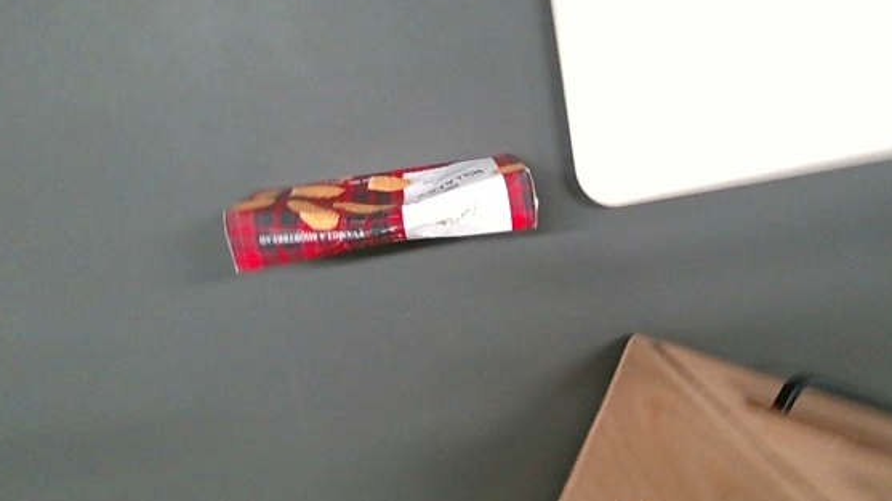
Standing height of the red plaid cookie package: 11.0 cm
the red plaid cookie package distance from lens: 41.9 cm
